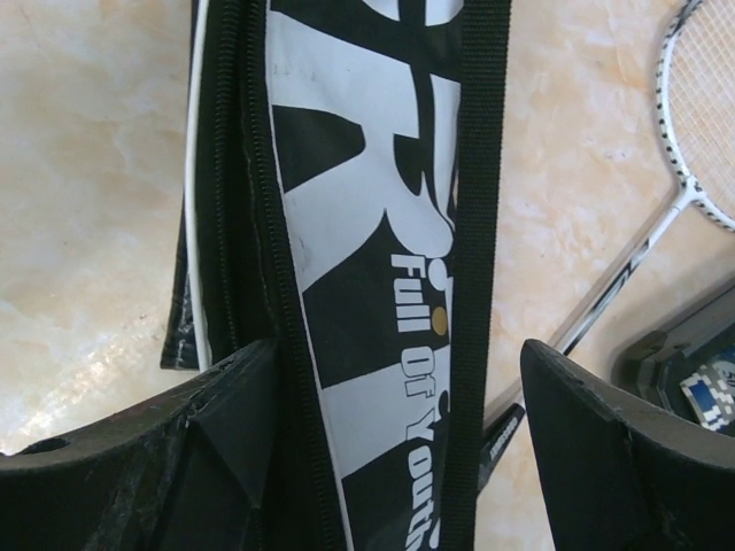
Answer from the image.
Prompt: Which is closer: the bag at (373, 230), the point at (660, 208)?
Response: The bag at (373, 230)

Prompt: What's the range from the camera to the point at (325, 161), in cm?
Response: 16.6 cm

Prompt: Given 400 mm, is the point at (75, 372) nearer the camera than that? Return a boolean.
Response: True

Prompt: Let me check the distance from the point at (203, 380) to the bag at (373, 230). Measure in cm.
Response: 8.8 cm

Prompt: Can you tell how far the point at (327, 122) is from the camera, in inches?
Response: 6.6 in

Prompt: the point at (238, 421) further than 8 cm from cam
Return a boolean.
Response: True

